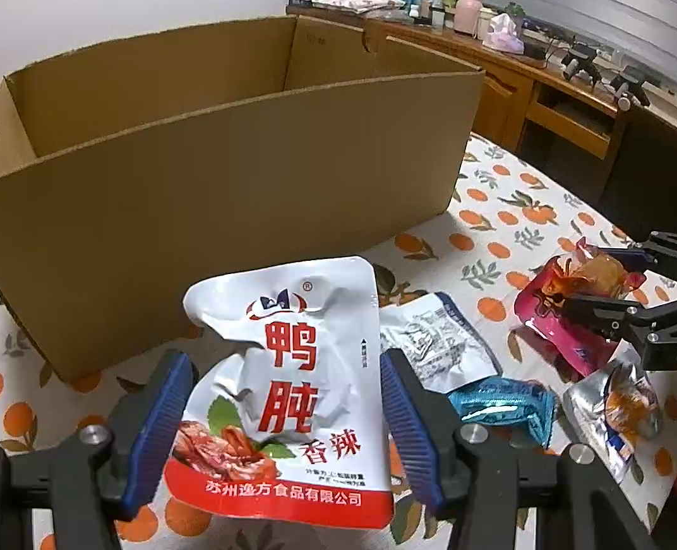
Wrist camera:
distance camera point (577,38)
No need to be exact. roughly 121 centimeters
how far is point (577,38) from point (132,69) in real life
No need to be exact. roughly 176 centimeters
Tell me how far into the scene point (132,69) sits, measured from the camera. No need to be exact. roughly 27 centimeters
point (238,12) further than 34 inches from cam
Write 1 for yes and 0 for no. 1
